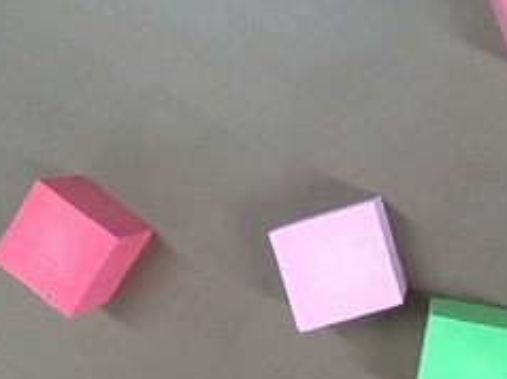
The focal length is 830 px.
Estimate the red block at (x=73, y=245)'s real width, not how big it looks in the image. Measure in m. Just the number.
0.080
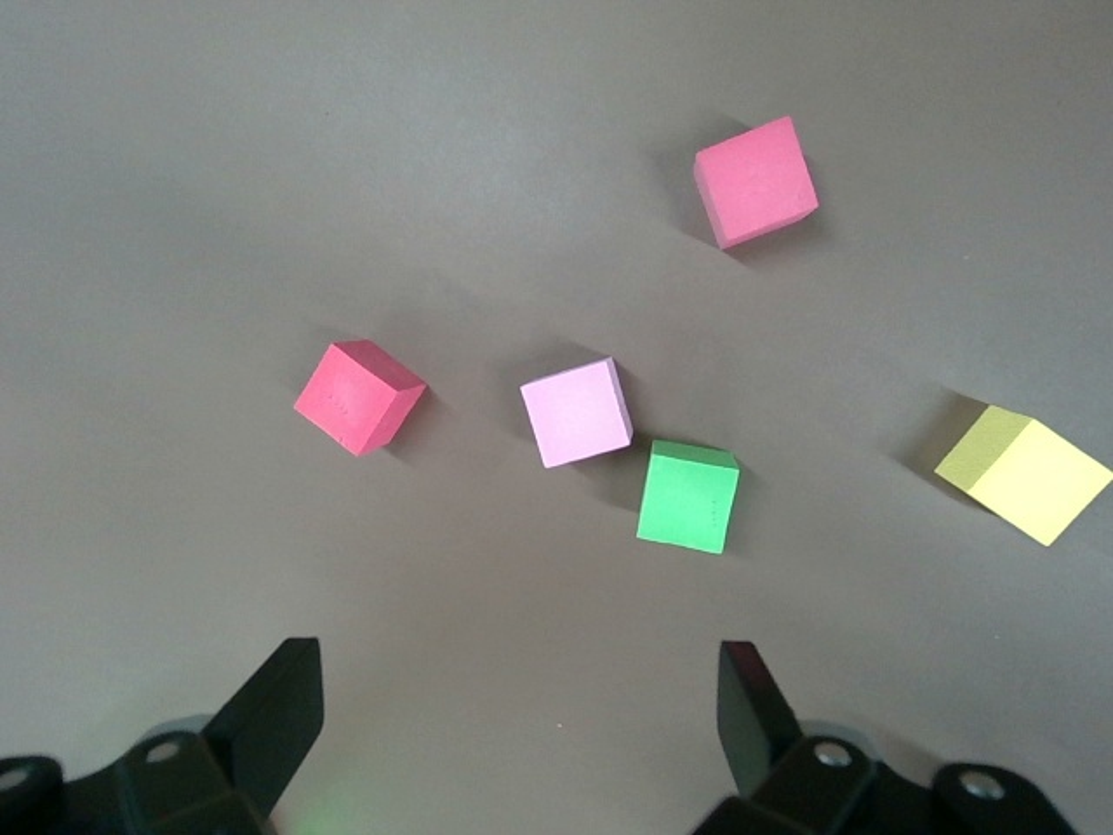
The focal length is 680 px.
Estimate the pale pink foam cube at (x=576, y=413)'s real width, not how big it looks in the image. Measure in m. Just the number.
0.065
